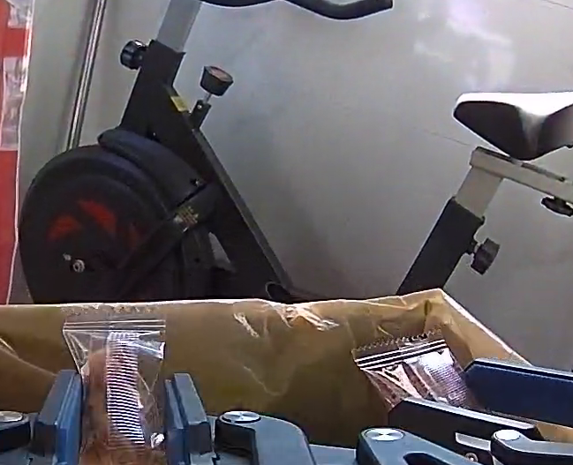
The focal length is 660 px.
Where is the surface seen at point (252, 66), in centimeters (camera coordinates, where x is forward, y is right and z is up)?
(133.2, -6.1, 33.9)

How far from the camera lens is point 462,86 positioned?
115.7 cm

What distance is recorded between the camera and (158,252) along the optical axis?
1147mm

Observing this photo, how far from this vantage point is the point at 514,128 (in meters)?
0.854

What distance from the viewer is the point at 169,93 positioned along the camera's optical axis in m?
1.101

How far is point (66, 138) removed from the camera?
1.443 m

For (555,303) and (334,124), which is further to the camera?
(334,124)

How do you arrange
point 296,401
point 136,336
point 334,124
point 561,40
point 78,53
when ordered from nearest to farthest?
point 136,336
point 296,401
point 561,40
point 334,124
point 78,53

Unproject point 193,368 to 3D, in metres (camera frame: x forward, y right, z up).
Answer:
(0.317, -0.044, -0.066)

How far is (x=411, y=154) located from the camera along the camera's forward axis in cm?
122.6

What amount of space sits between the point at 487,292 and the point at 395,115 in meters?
0.370

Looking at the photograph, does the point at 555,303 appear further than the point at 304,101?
No

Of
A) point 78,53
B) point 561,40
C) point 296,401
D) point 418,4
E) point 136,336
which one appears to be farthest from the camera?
point 78,53

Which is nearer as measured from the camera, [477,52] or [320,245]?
[477,52]

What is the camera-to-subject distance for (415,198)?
124.1 centimetres

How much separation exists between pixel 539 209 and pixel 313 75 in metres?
0.502

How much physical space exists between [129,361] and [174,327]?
0.593 feet

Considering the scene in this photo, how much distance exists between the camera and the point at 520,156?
0.853 metres

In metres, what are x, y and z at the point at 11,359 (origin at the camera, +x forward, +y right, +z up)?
(0.279, -0.124, -0.059)

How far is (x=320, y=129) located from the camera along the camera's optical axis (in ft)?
4.255

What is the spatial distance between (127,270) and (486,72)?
74.9 cm

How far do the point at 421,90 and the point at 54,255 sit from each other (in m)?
0.789

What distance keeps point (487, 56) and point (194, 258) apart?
63.9 centimetres
